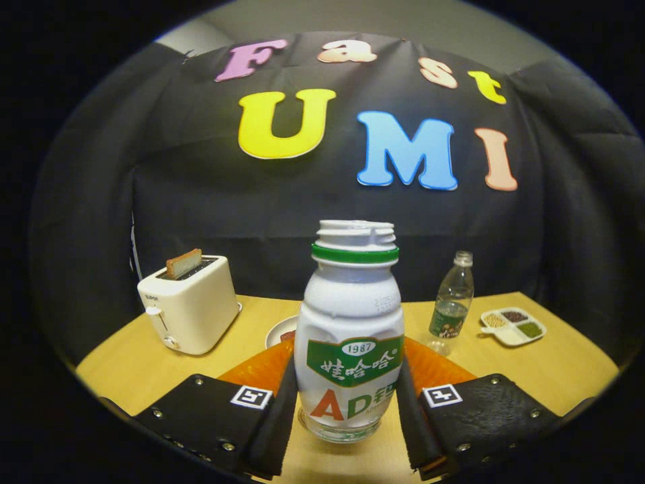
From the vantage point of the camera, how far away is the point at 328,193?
0.616 metres

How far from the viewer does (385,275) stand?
93 millimetres

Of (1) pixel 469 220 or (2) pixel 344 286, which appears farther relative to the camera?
(1) pixel 469 220

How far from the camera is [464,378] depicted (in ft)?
0.220

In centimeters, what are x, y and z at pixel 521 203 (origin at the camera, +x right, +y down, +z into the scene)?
(75.9, -18.8, 58.5)

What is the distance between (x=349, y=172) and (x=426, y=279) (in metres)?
0.454

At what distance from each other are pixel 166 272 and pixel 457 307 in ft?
1.731

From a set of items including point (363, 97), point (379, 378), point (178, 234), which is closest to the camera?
point (379, 378)

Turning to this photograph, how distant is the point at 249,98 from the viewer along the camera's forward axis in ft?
1.868

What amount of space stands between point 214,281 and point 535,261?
1.144 m

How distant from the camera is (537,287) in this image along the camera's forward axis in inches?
24.75

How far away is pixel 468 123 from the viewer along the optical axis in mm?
558

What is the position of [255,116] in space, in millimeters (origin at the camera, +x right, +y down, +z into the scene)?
(-231, -461, 580)

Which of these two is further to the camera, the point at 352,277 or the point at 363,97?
the point at 363,97

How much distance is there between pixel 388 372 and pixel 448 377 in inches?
1.20

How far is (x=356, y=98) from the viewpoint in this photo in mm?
570

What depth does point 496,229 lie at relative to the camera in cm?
60.9

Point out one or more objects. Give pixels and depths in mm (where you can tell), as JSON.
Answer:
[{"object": "white plate", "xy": [281, 329], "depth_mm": 434}, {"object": "white bottle", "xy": [351, 337], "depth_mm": 82}, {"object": "wooden table", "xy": [553, 369]}, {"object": "clear water bottle", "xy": [451, 302]}, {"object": "white toaster", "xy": [191, 312], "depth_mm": 309}]
